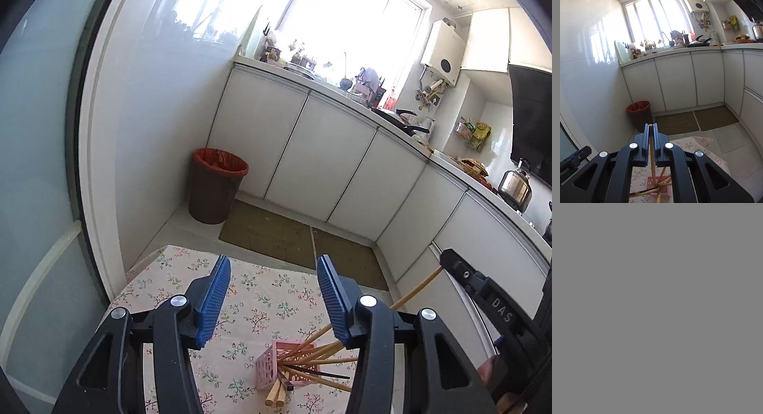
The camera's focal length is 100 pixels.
The camera's distance to pixel <702, 85> comes out to 1037 millimeters.
From pixel <702, 85> to pixel <662, 23> it is 1280 millimeters.
Relative to the camera, pixel <662, 23> sits at a depth of 1280 millimeters.
When pixel <681, 29> and pixel <638, 75> are compared by camera distance, the farther is pixel <681, 29>.
The camera's distance to pixel <612, 51> comes out to 850 millimeters.
The distance of pixel <673, 86> from pixel <631, 107> is about 532 millimeters.
